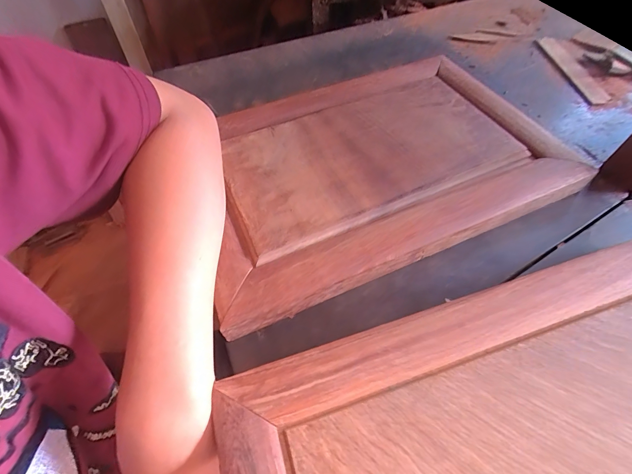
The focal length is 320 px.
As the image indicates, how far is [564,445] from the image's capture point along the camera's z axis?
0.616ft

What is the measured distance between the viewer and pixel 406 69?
419 millimetres

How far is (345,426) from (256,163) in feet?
0.774

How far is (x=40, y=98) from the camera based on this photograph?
7.14 inches

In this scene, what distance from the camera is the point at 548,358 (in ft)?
0.705

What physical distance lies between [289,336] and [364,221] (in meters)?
0.114

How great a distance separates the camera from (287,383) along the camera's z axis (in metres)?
0.205

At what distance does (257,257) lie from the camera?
0.852 ft

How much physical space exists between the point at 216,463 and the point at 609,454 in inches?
9.26

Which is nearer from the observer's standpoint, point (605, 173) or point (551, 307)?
point (551, 307)

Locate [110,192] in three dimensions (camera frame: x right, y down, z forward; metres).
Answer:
(-0.152, -0.033, 0.238)

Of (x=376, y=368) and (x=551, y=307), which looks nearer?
(x=376, y=368)

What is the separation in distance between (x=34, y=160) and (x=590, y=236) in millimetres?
448

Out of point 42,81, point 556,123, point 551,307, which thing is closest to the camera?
point 42,81

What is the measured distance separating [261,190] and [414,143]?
16.2cm

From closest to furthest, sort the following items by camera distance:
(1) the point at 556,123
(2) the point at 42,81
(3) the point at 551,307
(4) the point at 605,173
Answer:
(2) the point at 42,81 < (3) the point at 551,307 < (4) the point at 605,173 < (1) the point at 556,123

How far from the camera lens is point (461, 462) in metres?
0.183

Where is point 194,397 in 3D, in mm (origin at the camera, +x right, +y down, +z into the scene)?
(-72, 95, 190)

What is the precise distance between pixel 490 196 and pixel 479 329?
12.8 centimetres

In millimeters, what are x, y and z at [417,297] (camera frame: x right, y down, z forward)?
(85, 51, 270)

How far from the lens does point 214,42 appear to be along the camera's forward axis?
1167 millimetres

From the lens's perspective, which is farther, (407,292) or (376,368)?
(407,292)

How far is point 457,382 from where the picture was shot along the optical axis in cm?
20.7
